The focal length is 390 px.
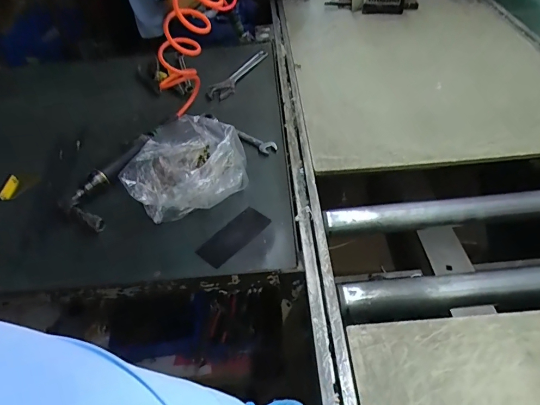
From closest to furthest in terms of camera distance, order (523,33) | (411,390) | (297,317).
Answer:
(411,390) → (297,317) → (523,33)

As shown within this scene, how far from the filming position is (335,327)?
1.672 feet

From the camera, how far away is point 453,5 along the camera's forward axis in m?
1.158

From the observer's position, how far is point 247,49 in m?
0.997

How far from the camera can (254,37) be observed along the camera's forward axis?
108.0 cm

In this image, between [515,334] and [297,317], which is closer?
[515,334]

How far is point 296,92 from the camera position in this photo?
910 millimetres

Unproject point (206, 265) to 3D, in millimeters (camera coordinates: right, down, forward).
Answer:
(-94, 93, 577)

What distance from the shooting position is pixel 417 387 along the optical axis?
453 millimetres

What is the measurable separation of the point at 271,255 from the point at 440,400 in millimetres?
277

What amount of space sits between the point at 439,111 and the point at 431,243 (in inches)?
10.92

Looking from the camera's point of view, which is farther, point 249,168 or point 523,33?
point 523,33

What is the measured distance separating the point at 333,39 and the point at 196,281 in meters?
0.781

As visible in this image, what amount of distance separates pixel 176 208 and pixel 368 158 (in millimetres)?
357

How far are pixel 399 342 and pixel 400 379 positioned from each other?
0.044 meters

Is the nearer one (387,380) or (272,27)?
(387,380)

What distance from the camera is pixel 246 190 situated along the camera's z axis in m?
0.674

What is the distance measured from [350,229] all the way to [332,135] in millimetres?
201

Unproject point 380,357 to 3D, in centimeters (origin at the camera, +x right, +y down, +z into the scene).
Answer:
(13.5, 18.9, 47.6)

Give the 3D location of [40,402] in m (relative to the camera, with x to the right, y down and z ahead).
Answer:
(-0.093, 0.081, 0.157)

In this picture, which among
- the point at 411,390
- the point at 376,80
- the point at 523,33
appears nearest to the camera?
the point at 411,390

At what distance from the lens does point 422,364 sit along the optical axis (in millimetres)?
467

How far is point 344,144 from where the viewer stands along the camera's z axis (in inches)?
28.84
